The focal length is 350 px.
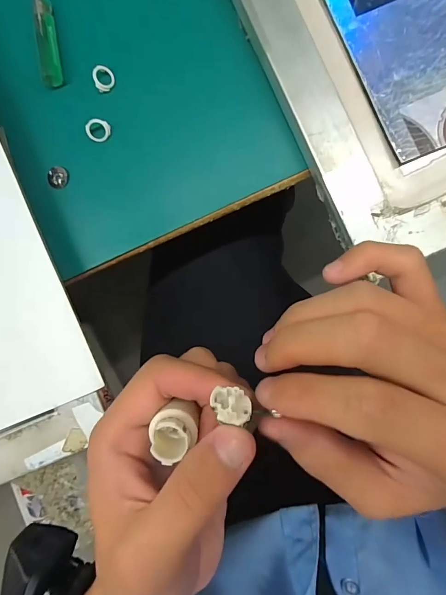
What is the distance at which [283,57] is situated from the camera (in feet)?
0.699

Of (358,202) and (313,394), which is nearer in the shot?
(313,394)

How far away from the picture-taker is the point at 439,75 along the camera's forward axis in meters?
0.224

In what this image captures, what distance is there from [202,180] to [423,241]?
15.7cm

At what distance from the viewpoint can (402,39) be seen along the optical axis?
0.739 feet

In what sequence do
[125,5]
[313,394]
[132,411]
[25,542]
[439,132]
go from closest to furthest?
1. [313,394]
2. [132,411]
3. [25,542]
4. [439,132]
5. [125,5]

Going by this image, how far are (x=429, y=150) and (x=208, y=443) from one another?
0.222 m

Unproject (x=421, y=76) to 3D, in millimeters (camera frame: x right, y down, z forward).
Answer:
(131, -145, 225)

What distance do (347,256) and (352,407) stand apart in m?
0.066

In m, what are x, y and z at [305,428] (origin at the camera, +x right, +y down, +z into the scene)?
(0.032, 0.050, 0.137)

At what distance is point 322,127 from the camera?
21.3cm

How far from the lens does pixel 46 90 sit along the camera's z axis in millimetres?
246

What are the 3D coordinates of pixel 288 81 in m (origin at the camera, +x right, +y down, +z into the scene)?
(0.041, -0.134, 0.214)

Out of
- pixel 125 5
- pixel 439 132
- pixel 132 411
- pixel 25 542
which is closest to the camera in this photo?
pixel 132 411

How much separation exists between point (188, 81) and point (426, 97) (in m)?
0.163

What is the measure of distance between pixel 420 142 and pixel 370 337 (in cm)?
17.5

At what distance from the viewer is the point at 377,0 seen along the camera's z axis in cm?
22.6

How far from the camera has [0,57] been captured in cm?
25.6

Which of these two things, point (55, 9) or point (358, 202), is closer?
point (358, 202)

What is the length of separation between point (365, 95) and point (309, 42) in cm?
5.0

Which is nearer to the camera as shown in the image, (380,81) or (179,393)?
(179,393)

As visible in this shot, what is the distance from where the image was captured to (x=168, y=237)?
24.4cm

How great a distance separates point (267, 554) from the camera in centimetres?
24.5
